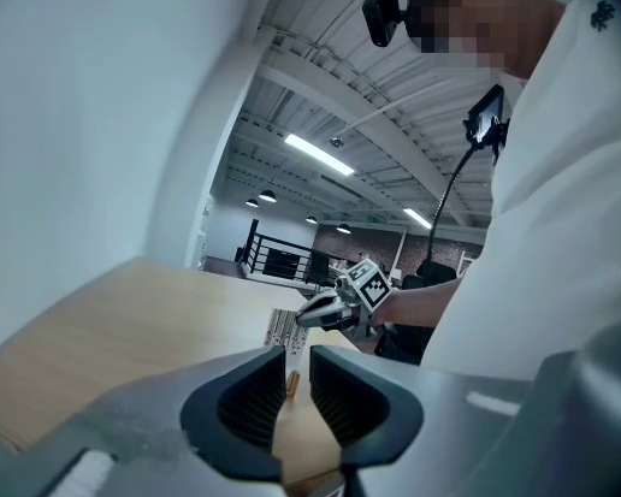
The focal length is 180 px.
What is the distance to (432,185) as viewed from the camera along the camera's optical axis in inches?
106.20

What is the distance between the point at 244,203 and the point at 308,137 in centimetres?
239.5

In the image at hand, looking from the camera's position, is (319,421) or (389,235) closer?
(319,421)

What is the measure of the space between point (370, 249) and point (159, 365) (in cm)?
463.4

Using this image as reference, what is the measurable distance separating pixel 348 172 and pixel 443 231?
295.1cm

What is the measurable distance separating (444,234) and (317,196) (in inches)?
130.29

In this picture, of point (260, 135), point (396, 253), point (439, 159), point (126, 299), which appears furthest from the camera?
point (396, 253)

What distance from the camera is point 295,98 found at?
2.15 metres

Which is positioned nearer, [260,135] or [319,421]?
[319,421]

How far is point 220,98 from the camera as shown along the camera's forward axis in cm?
104.8

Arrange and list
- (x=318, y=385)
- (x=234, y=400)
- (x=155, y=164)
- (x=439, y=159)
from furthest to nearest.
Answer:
(x=439, y=159) > (x=155, y=164) > (x=318, y=385) > (x=234, y=400)

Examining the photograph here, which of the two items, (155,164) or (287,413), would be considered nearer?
(287,413)

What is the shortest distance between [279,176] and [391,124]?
10.018ft

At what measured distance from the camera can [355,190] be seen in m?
4.16

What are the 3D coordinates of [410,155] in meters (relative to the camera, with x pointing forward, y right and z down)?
(2.355, 1.470, -1.340)

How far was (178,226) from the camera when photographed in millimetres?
1080

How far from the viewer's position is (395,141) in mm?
2170

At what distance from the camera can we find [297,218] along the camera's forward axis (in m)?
4.84

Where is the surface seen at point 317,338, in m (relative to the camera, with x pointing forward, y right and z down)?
(0.644, 0.029, 0.341)

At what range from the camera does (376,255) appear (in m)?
4.42

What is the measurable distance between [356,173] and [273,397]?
14.031 feet

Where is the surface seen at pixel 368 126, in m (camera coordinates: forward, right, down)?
(1.949, 0.724, -1.459)

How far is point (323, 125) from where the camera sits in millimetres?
2606
